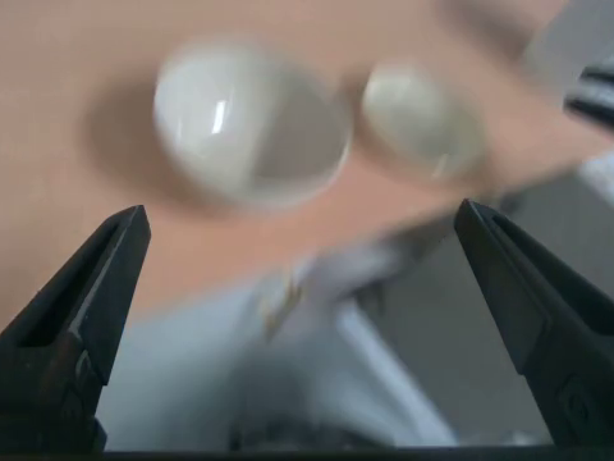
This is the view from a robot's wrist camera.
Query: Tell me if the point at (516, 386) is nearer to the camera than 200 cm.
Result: Yes.
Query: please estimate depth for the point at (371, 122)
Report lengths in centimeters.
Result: 39.5
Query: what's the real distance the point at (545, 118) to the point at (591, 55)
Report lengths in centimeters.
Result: 9.6
